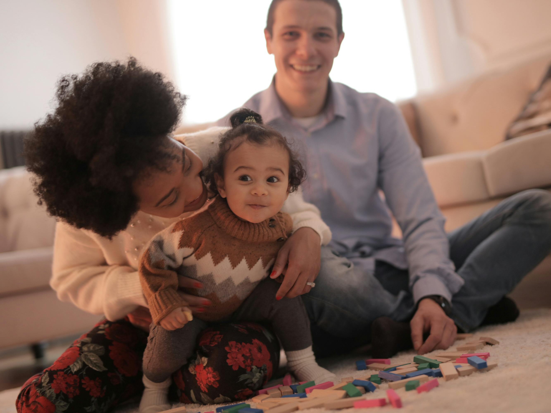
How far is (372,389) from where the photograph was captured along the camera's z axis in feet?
2.64

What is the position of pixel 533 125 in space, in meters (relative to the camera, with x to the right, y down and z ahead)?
(1.12, -0.35, 2.11)

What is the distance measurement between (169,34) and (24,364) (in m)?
3.28

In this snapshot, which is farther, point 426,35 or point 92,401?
point 426,35

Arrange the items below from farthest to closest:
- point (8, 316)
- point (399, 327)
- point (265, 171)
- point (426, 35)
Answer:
point (426, 35), point (8, 316), point (399, 327), point (265, 171)

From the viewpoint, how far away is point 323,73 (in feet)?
4.53

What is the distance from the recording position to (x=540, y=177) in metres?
1.73

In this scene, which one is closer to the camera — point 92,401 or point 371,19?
point 92,401

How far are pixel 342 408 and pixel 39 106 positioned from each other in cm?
414

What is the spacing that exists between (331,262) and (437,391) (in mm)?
441

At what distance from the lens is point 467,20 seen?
3.79 metres

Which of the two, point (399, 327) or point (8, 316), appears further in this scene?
point (8, 316)

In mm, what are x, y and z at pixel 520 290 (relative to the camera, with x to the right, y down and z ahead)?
(910, 311, 1809)

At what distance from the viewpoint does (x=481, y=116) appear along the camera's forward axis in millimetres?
2463

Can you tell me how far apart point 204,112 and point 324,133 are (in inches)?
123

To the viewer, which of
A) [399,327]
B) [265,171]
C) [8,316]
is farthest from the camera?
[8,316]

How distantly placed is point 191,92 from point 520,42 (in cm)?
270

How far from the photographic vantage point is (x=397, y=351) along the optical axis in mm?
1107

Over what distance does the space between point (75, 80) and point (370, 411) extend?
73 cm

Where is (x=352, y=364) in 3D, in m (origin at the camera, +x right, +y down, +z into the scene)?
(0.17, 0.35, 1.09)

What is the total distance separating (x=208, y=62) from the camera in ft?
14.4

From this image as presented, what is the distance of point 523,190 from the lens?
1810 mm

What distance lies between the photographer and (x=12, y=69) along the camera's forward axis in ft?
13.1
